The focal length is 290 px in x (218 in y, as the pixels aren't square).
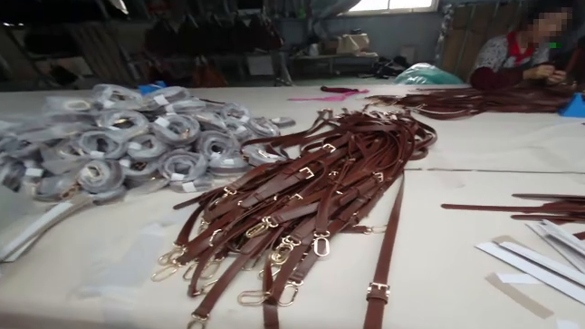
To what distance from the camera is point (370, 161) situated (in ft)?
2.241

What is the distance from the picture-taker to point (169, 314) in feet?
1.190

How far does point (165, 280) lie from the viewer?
420 mm

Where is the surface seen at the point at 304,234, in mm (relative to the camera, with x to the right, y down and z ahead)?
(19, 152, 457)

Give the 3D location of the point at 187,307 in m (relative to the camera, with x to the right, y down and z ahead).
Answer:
(-0.144, 0.257, 0.365)

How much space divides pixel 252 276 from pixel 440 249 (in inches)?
12.12

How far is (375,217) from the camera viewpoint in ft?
1.787

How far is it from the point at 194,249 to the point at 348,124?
78.4 cm

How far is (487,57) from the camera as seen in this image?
156.3 centimetres

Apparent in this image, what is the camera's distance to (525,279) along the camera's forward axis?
361 millimetres

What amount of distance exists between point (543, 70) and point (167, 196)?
1771mm

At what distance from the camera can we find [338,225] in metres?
0.502

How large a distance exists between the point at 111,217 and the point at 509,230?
2.463 ft

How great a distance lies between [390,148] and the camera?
752mm

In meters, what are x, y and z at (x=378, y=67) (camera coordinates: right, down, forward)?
(1.591, -2.260, 5.774)

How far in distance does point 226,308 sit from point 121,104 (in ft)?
2.175

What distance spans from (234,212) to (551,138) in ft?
3.227

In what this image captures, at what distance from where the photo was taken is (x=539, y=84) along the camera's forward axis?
1.477 metres
